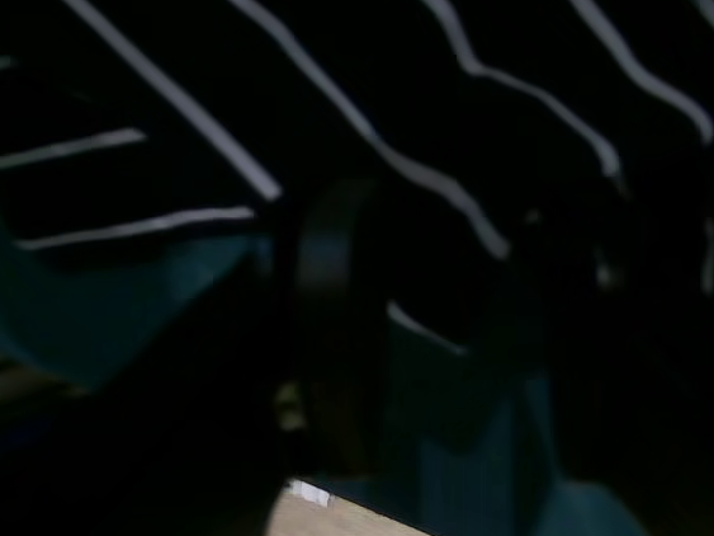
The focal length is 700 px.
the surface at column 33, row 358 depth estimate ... 0.267m.
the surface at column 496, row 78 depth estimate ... 0.170m.
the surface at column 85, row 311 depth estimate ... 0.253m.
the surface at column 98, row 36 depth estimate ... 0.210m.
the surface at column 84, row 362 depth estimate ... 0.257m.
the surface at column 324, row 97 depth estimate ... 0.190m.
